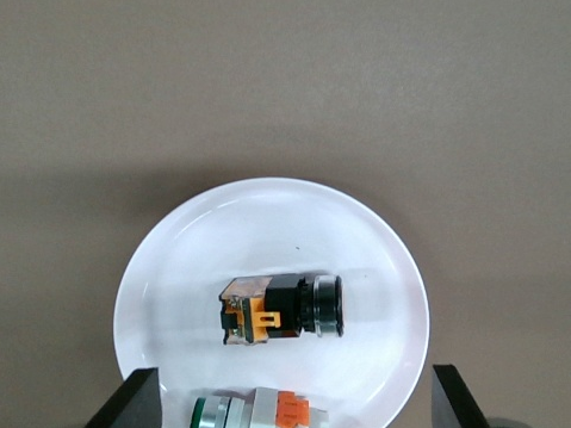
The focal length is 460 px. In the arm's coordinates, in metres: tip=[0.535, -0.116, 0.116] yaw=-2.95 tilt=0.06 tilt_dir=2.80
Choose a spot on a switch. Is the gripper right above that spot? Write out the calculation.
Switch: pixel (281, 310)
Where the gripper would land: (295, 291)
Offset right in the picture ≈ -0.008 m
Offset up in the picture ≈ -0.009 m
Picture right, in the arm's axes = (cos(yaw), sin(yaw)) = (cos(-2.95), sin(-2.95)) = (-0.982, -0.190)
Picture up, in the arm's axes = (-sin(yaw), cos(yaw)) = (0.190, -0.982)
Move = offset right × picture right + offset up × picture up = -0.008 × (-0.982, -0.190) + (-0.009) × (0.190, -0.982) = (0.006, 0.010) m
Target = tip + move = (0.535, -0.116) + (0.006, 0.010) = (0.541, -0.106) m
Distance to move = √(0.006² + 0.010²) = 0.012 m
Lined up (within 0.02 m)? 0.012 < 0.02, so yes
